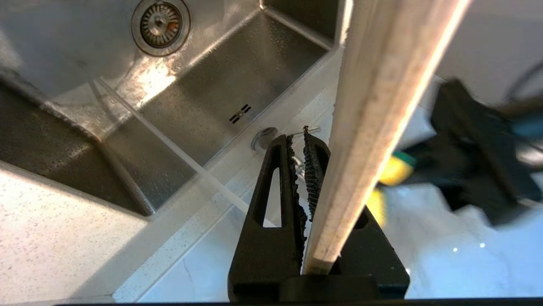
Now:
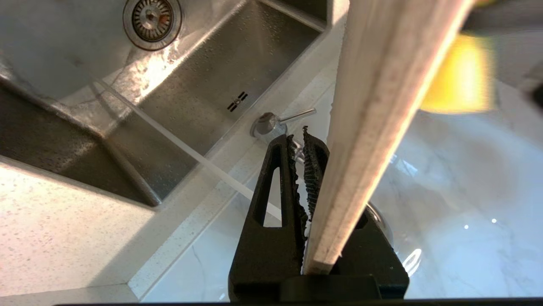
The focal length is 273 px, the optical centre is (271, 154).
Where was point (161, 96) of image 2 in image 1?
[163, 103]
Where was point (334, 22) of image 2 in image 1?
[341, 42]
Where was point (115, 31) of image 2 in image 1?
[122, 34]
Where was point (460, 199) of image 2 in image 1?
[458, 227]
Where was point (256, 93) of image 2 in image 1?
[260, 106]
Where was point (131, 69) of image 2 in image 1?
[135, 73]
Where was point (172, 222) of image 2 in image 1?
[165, 232]
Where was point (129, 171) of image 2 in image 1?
[123, 177]
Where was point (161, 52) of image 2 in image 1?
[166, 59]
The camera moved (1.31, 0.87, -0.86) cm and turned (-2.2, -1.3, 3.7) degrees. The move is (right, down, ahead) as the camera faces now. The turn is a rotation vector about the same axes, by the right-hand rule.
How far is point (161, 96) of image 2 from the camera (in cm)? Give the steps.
Match in image 1: (163, 103)
Lens distortion: small
Without the rotation = (163, 103) rotated by (2.2, 1.3, -3.7) degrees = (166, 99)
Disparity in x = 166 - 161 = 5 px, too small to triangulate
Depth ≈ 57.4 cm
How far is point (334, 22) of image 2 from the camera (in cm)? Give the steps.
Match in image 1: (341, 42)
Lens distortion: small
Without the rotation = (341, 42) rotated by (2.2, 1.3, -3.7) degrees = (341, 24)
Disparity in x = 341 - 334 = 7 px, too small to triangulate
Depth ≈ 56.4 cm
